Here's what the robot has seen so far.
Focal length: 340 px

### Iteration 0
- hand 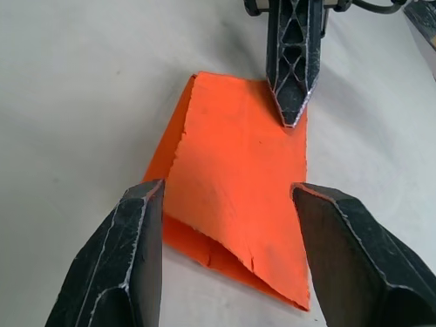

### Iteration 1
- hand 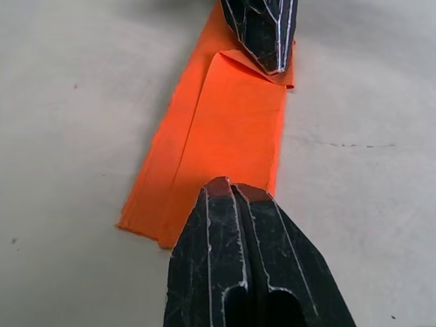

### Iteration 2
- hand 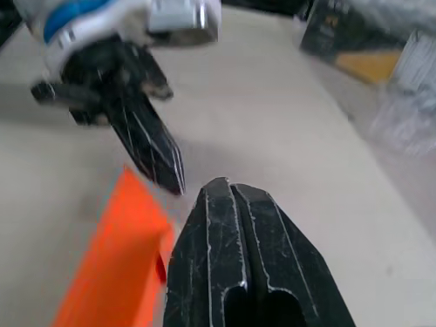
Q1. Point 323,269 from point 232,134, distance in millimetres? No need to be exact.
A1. about 243 mm

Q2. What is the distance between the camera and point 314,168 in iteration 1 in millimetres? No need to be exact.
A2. about 119 mm

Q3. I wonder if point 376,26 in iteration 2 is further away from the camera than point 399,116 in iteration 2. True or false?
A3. true

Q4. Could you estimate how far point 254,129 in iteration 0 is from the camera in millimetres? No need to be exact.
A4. about 151 mm

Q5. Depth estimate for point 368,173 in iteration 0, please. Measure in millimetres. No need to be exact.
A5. about 197 mm

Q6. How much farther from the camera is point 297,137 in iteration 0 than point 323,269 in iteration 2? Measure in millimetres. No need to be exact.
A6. 102 mm

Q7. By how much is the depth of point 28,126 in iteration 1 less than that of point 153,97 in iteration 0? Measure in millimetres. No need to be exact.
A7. 37 mm

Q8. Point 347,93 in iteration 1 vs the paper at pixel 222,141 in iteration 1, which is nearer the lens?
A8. the paper at pixel 222,141 in iteration 1

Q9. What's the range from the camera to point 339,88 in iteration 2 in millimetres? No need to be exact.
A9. about 455 mm

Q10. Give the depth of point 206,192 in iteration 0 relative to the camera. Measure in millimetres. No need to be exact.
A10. about 121 mm

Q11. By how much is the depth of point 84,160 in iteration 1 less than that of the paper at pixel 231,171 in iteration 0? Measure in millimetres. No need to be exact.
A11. 28 mm

